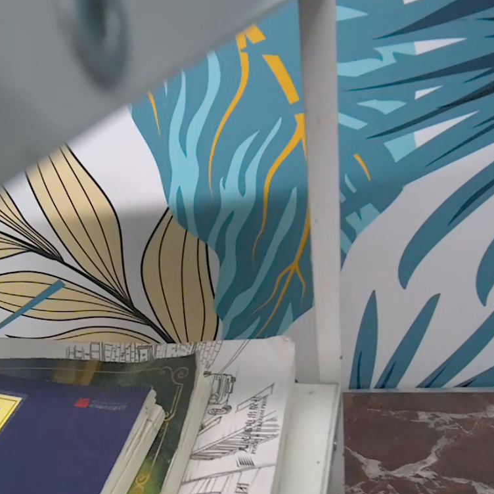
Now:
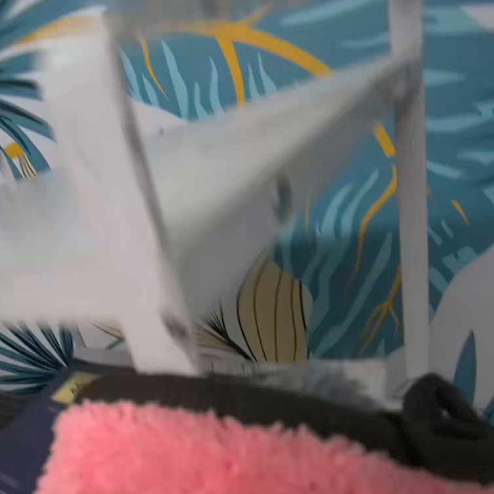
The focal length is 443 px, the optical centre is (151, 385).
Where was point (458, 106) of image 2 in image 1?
[363, 50]
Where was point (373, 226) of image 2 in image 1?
[278, 182]
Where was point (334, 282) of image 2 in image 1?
[241, 244]
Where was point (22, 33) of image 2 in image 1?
out of view
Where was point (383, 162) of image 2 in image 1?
[286, 110]
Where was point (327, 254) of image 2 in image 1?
[232, 213]
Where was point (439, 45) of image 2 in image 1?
out of view
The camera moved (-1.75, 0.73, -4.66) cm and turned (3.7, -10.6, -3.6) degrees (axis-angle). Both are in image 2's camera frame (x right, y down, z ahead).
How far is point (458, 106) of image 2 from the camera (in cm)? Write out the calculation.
Same point in image 1: (363, 50)
Lens distortion: small, but non-square pixels can throw off triangulation
Estimated depth ≈ 35.7 cm
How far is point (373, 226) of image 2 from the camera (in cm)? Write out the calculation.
Same point in image 1: (278, 182)
Lens distortion: small, but non-square pixels can throw off triangulation
Estimated depth ≈ 43.0 cm
